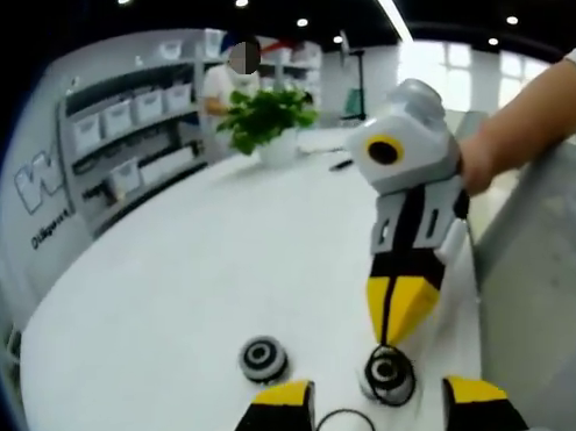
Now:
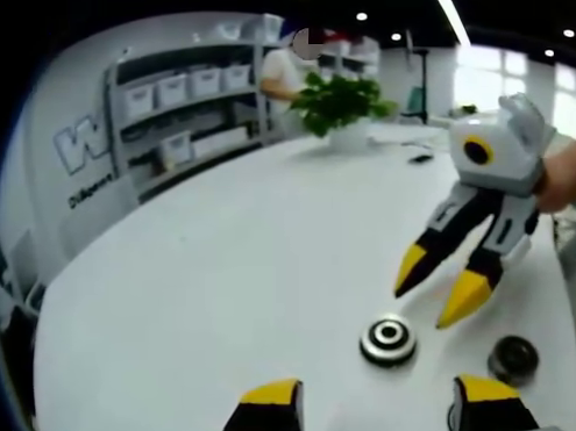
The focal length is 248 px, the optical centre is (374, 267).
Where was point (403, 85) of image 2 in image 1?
[340, 88]
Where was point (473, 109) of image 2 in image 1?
hidden
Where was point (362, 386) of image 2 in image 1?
[244, 402]
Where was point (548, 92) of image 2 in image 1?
[494, 80]
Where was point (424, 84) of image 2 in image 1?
[361, 85]
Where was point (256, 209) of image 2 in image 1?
[183, 239]
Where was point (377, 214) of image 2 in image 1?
[283, 231]
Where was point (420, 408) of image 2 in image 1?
hidden
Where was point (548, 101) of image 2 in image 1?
[494, 89]
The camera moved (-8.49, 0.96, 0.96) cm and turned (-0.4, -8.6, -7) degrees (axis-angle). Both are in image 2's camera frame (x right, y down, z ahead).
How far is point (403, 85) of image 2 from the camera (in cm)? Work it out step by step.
Match in image 1: (340, 88)
Lens distortion: too large to triangulate
Depth ≈ 348.5 cm
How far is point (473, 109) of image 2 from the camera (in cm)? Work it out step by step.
Match in image 1: hidden, so can't triangulate
Depth ≈ 314.4 cm
